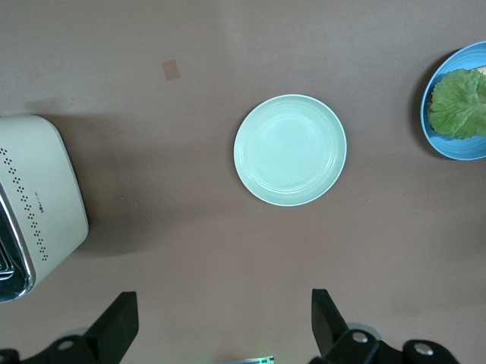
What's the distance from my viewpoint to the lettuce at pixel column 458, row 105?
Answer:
48.6 centimetres
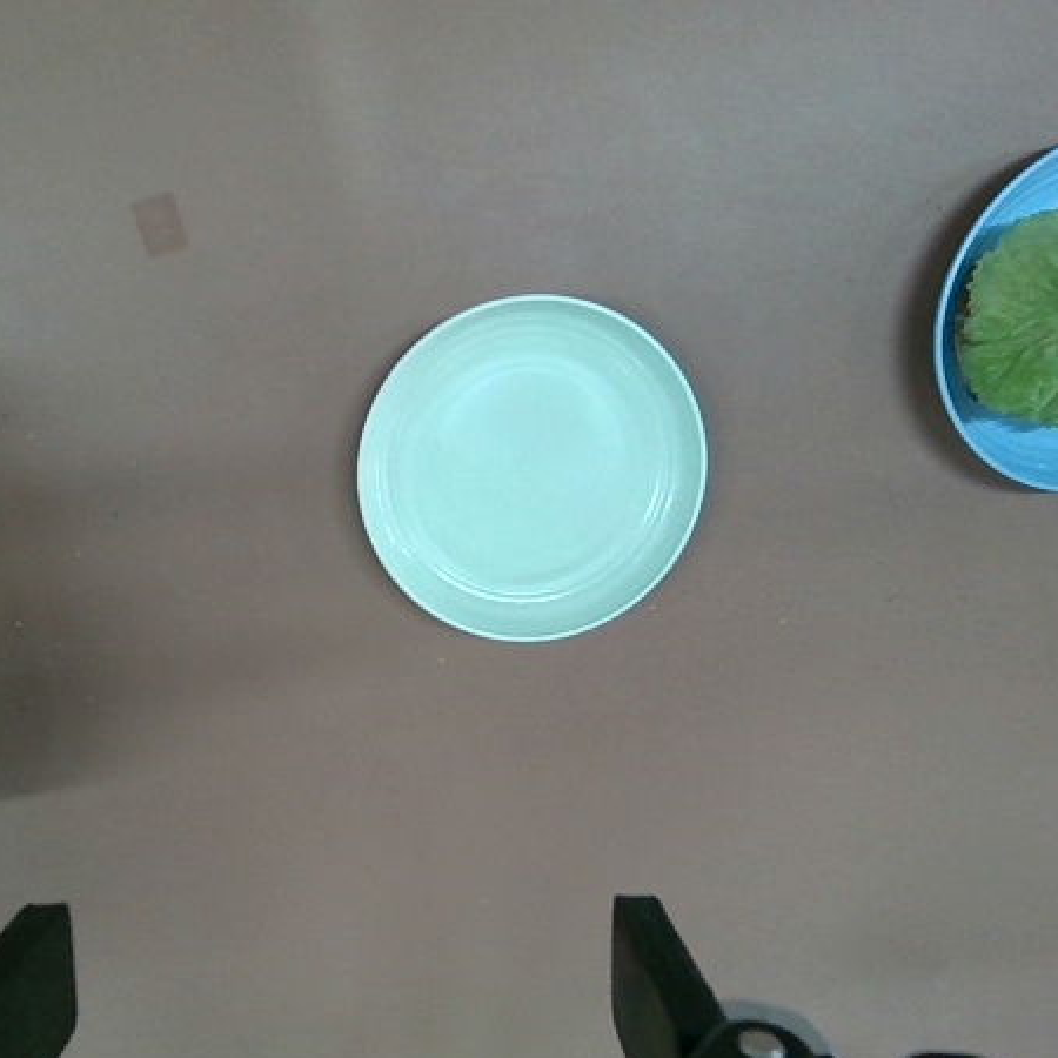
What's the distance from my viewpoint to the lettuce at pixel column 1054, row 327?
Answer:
48.7 centimetres
